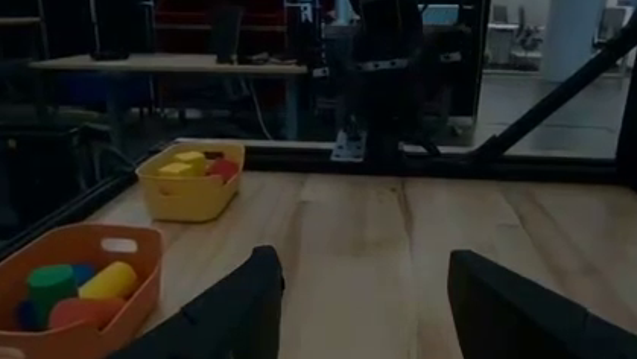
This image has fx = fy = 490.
Estimate, in the real 3D scene, the distance from the spot at (298, 84) to the spot at (579, 85). Give it in cm. Answer in a sentence.
Answer:
The distance from the spot at (298, 84) to the spot at (579, 85) is 263 cm.
Quick sanity check: the spot at (271, 213) more than 100 cm out from the camera? Write 1 for yes and 0 for no.
Answer:
0
What is the distance between the camera and the spot at (50, 67), in cm? Answer in a sentence.
Answer:
The distance from the camera to the spot at (50, 67) is 325 cm.
Which is the far one, the spot at (467, 184) or the spot at (181, 221)? Answer in a sentence.
Answer:
Seen from the camera, of the spot at (467, 184) and the spot at (181, 221) the further one is the spot at (467, 184).
Let me know the depth of the spot at (579, 85). Give it in cm. Tell me briefly.
Answer:
The scene depth at the spot at (579, 85) is 70 cm.
Does the spot at (543, 28) lie farther from the camera than the spot at (298, 84)? Write 1 for yes and 0 for no.
Answer:
1
